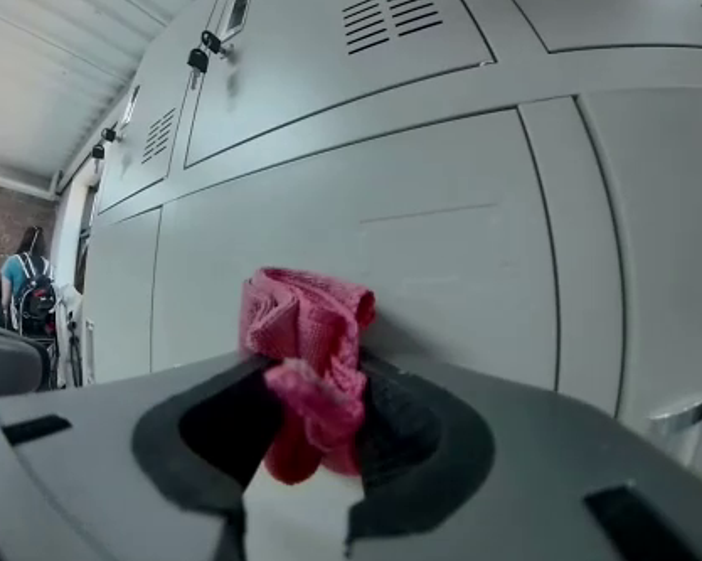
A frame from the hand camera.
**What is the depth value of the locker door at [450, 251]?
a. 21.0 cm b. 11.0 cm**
b

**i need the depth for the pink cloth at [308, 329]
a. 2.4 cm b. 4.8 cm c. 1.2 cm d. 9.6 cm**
d

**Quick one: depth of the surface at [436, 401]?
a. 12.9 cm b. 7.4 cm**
b

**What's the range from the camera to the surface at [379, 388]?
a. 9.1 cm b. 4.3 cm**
a

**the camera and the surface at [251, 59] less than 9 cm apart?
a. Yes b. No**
b

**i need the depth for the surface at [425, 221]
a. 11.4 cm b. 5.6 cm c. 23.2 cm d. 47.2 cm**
a

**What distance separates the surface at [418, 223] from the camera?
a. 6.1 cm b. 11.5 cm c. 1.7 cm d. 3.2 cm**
b

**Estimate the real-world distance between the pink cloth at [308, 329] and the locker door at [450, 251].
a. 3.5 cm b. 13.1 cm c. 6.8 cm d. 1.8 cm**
c

